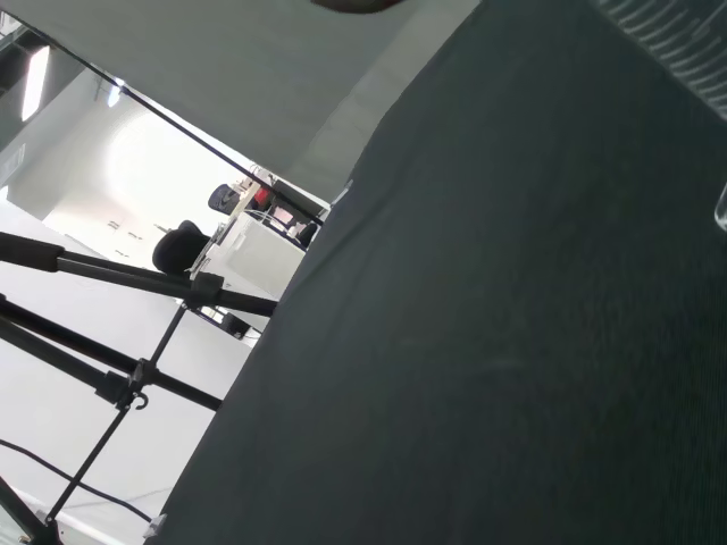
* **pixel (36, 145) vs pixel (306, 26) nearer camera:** pixel (306, 26)
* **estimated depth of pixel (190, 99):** 2.17 m
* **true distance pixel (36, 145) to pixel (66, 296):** 6.04 m
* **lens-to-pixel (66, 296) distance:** 2.28 m
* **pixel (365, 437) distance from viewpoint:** 0.30 m
